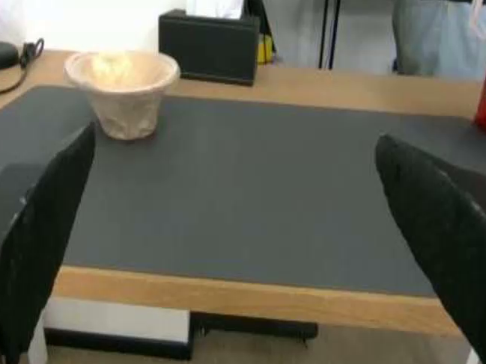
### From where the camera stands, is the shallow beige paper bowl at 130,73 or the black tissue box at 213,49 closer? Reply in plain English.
The shallow beige paper bowl at 130,73 and the black tissue box at 213,49 differ in depth, and the closer of them is the shallow beige paper bowl.

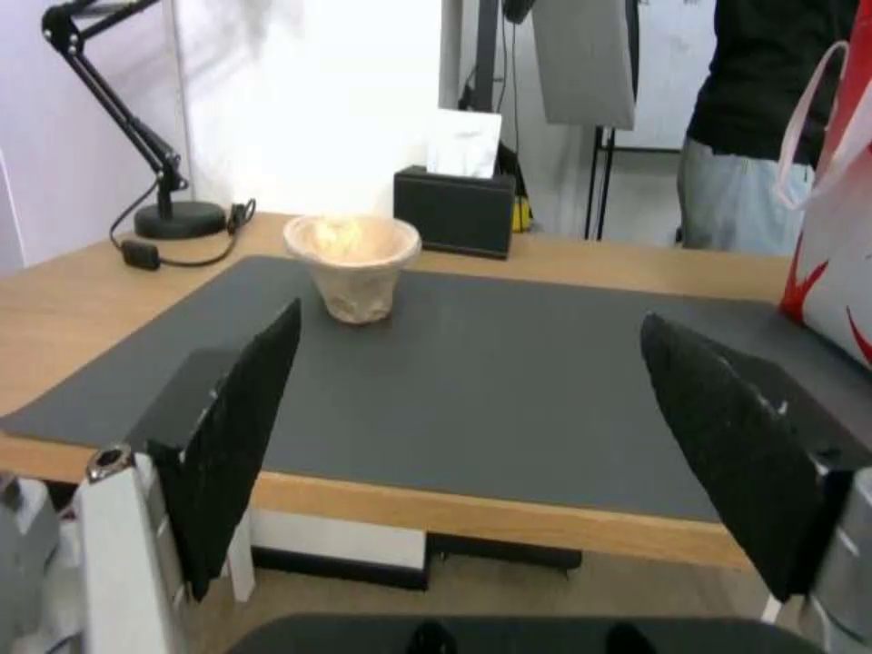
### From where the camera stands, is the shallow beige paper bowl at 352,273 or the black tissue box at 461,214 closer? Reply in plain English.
The shallow beige paper bowl at 352,273 and the black tissue box at 461,214 differ in depth, and the closer of them is the shallow beige paper bowl.

